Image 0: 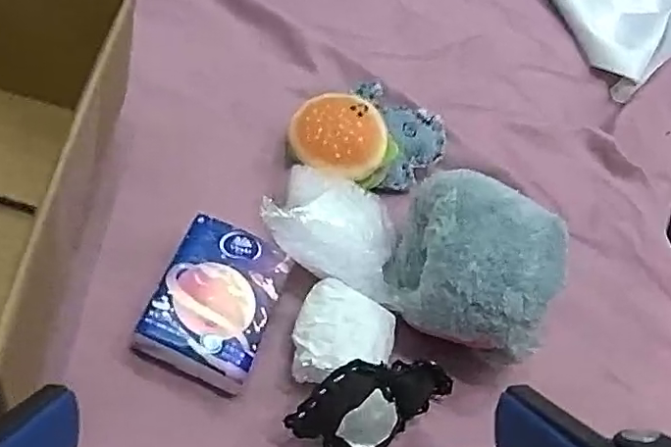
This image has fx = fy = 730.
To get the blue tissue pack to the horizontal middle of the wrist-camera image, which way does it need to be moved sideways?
Right

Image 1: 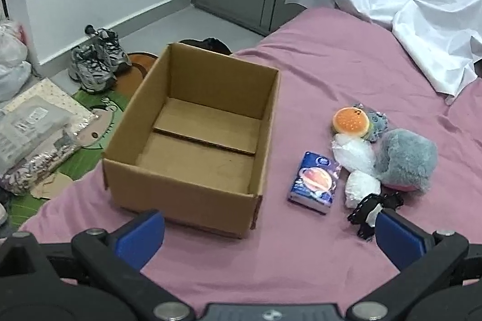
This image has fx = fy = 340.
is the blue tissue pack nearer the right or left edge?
Right

